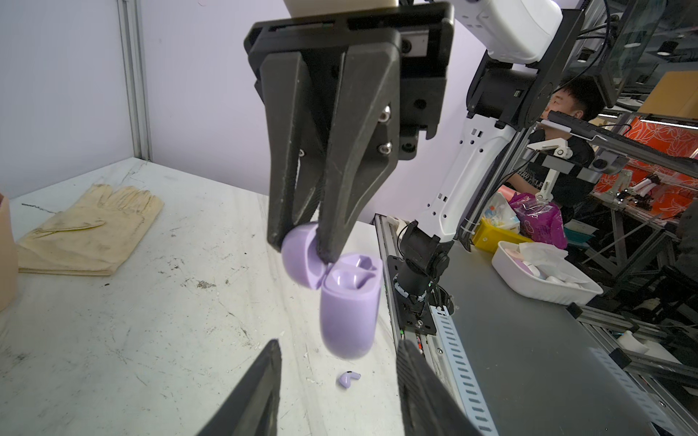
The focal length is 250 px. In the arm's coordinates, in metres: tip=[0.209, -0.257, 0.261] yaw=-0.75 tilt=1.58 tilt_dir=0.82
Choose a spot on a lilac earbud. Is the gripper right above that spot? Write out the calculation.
Lilac earbud: at (345, 379)
Where the gripper would land: (340, 356)
Offset right in the picture ≈ 0.069 m
Offset up in the picture ≈ 0.145 m, after correcting for the viewing angle (in raw pixels, the point is below the landing spot)
Picture right, in the arm's axes = (cos(yaw), sin(yaw)) = (cos(-0.75), sin(-0.75)) = (0.732, -0.682)
Picture up, in the arm's axes = (-sin(yaw), cos(yaw)) = (0.682, 0.732)
Move = offset right × picture right + offset up × picture up = 0.069 × (0.732, -0.682) + 0.145 × (0.682, 0.732) = (0.149, 0.059) m
New position = tip + move = (0.209, -0.257) + (0.149, 0.059) = (0.358, -0.198) m
Length of the move = √(0.149² + 0.059²) = 0.160 m
Lined up (within 0.02 m)? 0.160 ≥ 0.02, so no
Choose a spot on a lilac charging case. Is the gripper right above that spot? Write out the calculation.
Lilac charging case: at (347, 280)
Where the gripper would land: (340, 356)
Offset right in the picture ≈ -0.004 m
Offset up in the picture ≈ 0.013 m
Picture right, in the arm's axes = (cos(yaw), sin(yaw)) = (cos(-0.75), sin(-0.75)) = (0.732, -0.682)
Picture up, in the arm's axes = (-sin(yaw), cos(yaw)) = (0.682, 0.732)
Move = offset right × picture right + offset up × picture up = -0.004 × (0.732, -0.682) + 0.013 × (0.682, 0.732) = (0.006, 0.012) m
New position = tip + move = (0.209, -0.257) + (0.006, 0.012) = (0.215, -0.245) m
Length of the move = √(0.006² + 0.012²) = 0.013 m
Lined up (within 0.02 m)? 0.013 < 0.02, so yes
